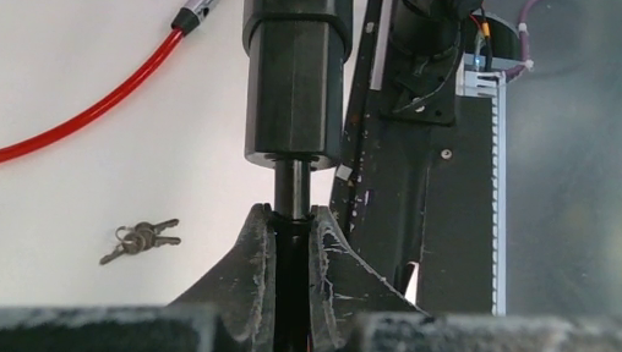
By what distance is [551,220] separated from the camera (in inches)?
17.61

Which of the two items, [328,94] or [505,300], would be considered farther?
[505,300]

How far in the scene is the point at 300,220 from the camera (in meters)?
0.121

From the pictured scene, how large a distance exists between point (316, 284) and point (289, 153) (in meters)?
0.035

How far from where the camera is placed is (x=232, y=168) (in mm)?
475

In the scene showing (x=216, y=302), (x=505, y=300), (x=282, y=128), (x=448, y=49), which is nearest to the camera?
(x=216, y=302)

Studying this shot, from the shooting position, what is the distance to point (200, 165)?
0.477m

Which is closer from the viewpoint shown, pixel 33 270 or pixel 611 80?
pixel 33 270

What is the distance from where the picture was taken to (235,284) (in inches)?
3.51

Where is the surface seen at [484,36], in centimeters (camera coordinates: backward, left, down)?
(-53.2, -17.6, -14.3)

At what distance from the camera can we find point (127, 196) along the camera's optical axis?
464 mm

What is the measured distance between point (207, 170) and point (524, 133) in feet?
0.958

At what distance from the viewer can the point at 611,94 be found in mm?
503

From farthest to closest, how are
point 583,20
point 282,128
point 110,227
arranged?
point 583,20
point 110,227
point 282,128

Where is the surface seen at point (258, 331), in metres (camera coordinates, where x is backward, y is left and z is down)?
(-0.074, 0.007, 0.022)

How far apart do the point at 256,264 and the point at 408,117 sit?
405 mm

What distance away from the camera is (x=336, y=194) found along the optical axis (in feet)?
1.544

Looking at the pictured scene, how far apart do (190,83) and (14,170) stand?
180 millimetres

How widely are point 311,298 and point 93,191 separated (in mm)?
424

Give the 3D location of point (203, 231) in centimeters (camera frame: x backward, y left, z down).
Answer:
(-44.9, 9.1, 4.7)

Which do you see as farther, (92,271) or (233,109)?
(233,109)

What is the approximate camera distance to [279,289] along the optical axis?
0.378 ft

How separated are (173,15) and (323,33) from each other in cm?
48.7
